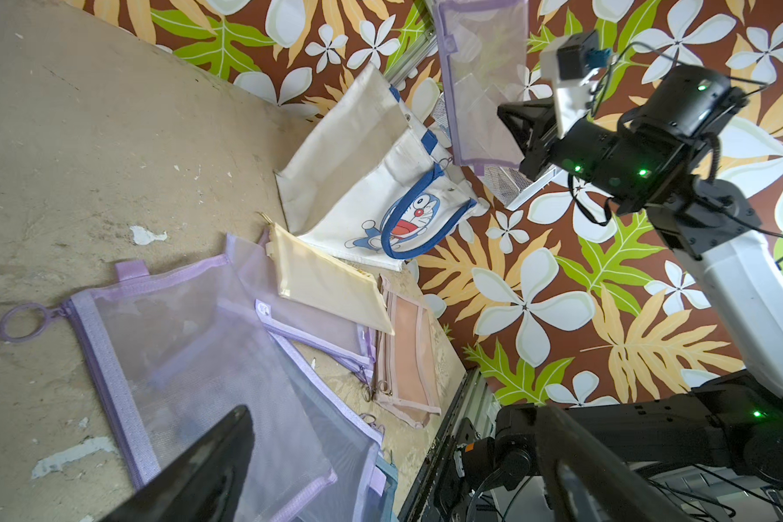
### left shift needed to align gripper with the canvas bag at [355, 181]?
Yes

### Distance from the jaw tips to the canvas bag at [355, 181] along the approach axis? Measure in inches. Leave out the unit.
13.8

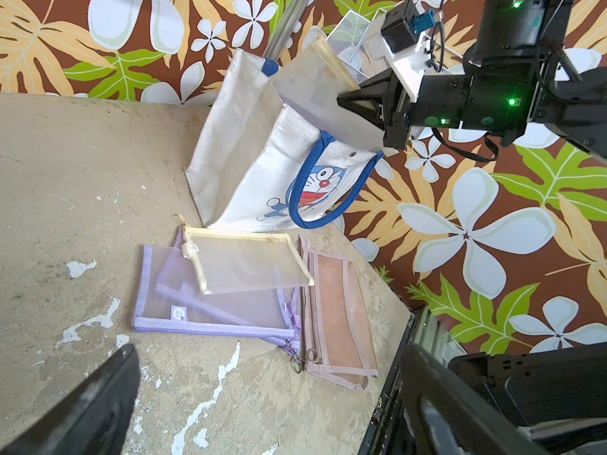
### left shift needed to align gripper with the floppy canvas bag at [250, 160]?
Yes

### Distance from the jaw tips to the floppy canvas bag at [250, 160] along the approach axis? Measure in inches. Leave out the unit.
12.9

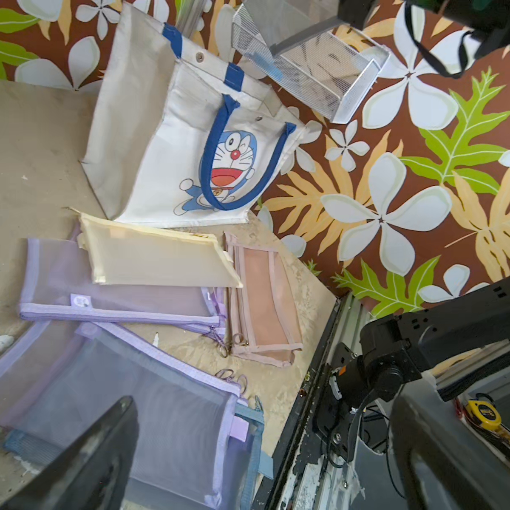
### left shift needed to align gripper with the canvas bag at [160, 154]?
Yes

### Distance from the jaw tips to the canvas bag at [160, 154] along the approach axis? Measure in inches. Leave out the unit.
13.3

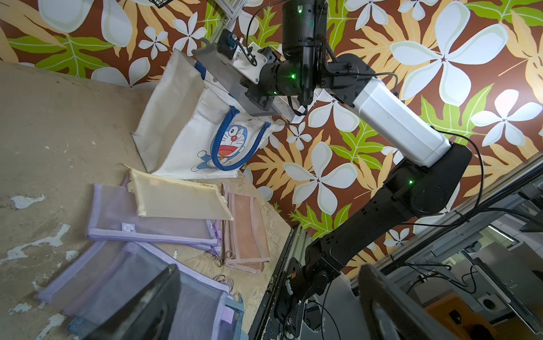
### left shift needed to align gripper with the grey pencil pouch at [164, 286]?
Yes

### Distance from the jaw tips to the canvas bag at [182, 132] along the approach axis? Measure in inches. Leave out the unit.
13.0

